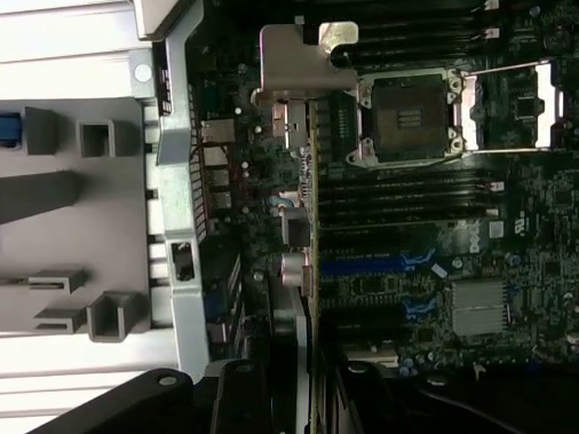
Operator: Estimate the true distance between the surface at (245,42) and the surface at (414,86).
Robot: 13.7 centimeters
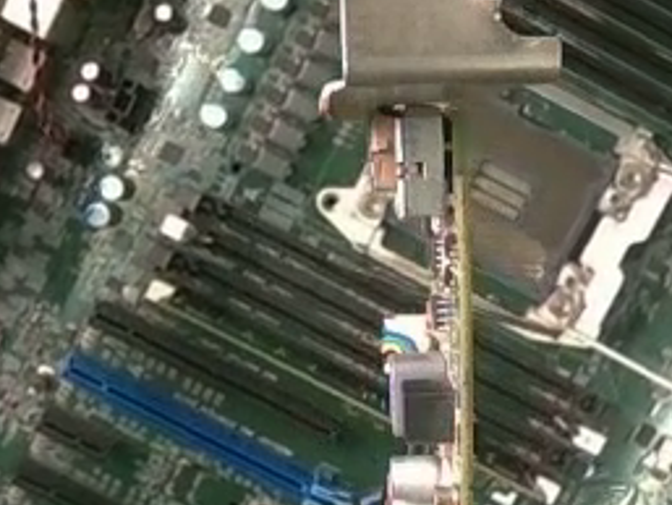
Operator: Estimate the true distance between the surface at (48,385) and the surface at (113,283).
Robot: 4.1 centimeters
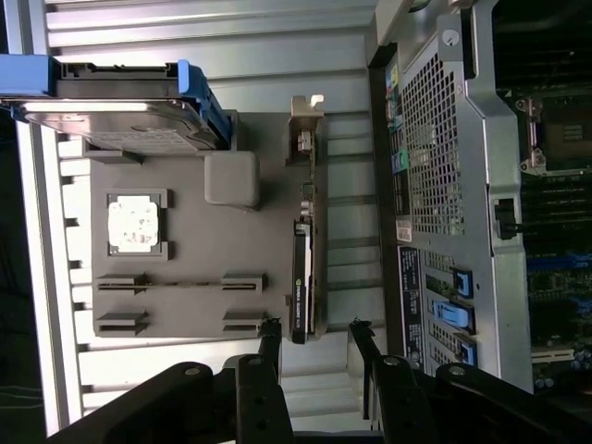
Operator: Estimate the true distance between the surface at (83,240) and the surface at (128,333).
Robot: 10.1 centimeters
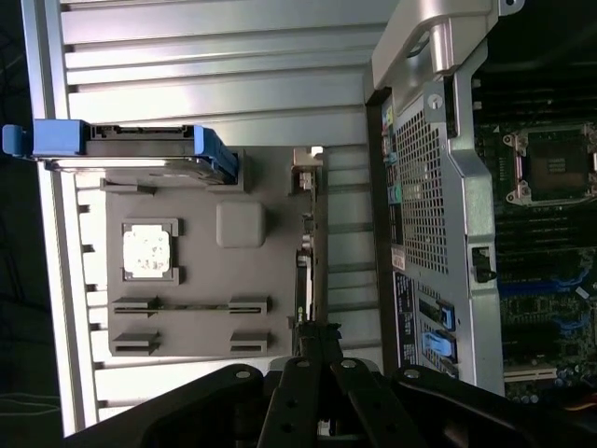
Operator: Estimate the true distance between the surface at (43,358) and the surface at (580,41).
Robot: 150.6 centimeters
